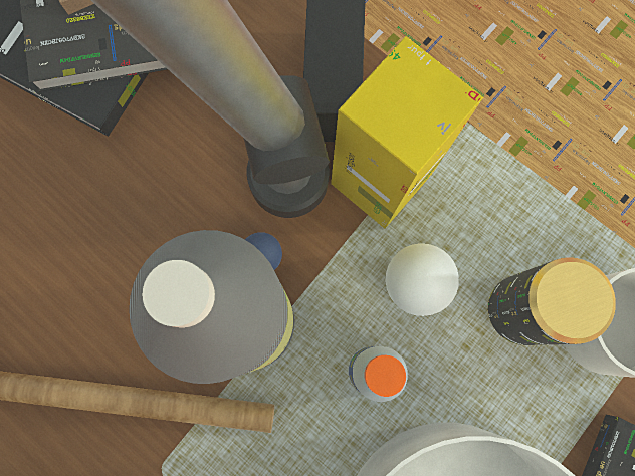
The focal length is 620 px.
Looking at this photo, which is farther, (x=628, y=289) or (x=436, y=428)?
(x=628, y=289)

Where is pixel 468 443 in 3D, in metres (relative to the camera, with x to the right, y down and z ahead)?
(0.137, 0.187, 0.562)

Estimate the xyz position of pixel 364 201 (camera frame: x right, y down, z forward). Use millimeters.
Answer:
(43, -34, 570)

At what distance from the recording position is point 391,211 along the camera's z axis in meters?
0.532

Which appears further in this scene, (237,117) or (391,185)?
(391,185)

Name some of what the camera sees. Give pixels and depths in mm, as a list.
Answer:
- bottle (209, 308): 287 mm
- box (398, 130): 417 mm
- can (553, 304): 466 mm

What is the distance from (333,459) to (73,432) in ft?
0.782

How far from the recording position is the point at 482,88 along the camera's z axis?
135.5 centimetres

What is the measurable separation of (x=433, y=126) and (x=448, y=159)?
0.664ft

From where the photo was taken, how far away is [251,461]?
0.562m

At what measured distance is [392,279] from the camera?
21.40 inches

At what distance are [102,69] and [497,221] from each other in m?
0.403

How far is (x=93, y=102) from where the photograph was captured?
23.51 inches

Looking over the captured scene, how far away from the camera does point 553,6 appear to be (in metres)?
1.391

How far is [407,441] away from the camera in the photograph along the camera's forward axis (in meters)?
0.512

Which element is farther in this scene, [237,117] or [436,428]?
[436,428]

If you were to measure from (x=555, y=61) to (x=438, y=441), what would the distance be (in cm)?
114.2

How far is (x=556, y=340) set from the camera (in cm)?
47.1
